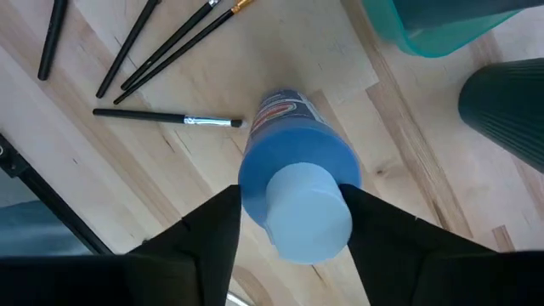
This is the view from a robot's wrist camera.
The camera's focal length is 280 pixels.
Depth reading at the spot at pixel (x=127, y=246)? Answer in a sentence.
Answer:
Along the camera's viewing axis, the spot at pixel (x=127, y=246) is 11.6 inches out.
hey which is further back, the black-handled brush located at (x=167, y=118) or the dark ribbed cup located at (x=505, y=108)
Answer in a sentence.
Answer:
Comparing the dark ribbed cup located at (x=505, y=108) and the black-handled brush located at (x=167, y=118), the more distant object is the black-handled brush.
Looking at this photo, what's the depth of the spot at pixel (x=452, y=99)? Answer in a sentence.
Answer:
Seen from the camera, the spot at pixel (x=452, y=99) lies at a depth of 8.9 inches.
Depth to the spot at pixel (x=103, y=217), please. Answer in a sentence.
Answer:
The image puts the spot at pixel (x=103, y=217) at a depth of 11.2 inches.
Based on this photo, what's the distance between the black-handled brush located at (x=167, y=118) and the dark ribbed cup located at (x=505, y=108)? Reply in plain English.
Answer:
Straight-line distance, the black-handled brush located at (x=167, y=118) to the dark ribbed cup located at (x=505, y=108): 9.7 inches.
